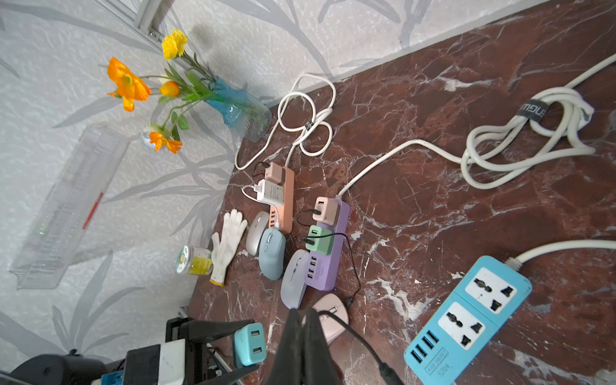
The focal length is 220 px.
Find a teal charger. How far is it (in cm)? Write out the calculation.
Location: (249, 343)
Edges: (233, 347), (265, 343)
Span in the image = √((265 - 233)² + (347 - 343)²) = 32 px
True span ≈ 4.1 cm
Depth = focal length · true span / span in the image = 220 · 4.1 / 32 = 28.2 cm
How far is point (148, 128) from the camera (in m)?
0.571
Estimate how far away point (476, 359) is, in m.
0.255
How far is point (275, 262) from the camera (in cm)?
46.9
